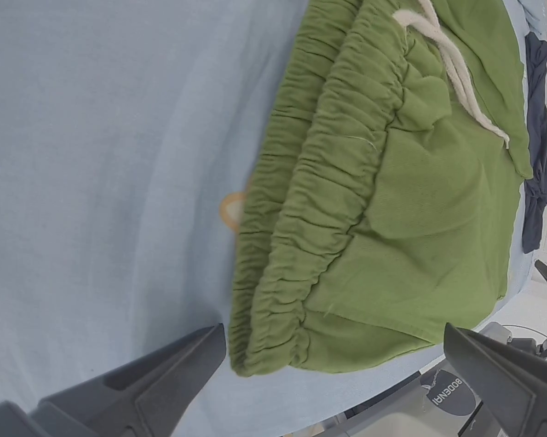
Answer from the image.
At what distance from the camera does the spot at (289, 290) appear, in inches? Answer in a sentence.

Relative to the camera, the spot at (289, 290) sits at a depth of 3.3 in.

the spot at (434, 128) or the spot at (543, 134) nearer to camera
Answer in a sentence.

Between the spot at (434, 128) and the spot at (543, 134), the lens is nearest to the spot at (434, 128).

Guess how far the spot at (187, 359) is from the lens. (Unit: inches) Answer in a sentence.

The estimated depth of the spot at (187, 359) from the camera is 2.8 in.

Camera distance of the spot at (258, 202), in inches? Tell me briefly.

The depth of the spot at (258, 202) is 3.5 in.

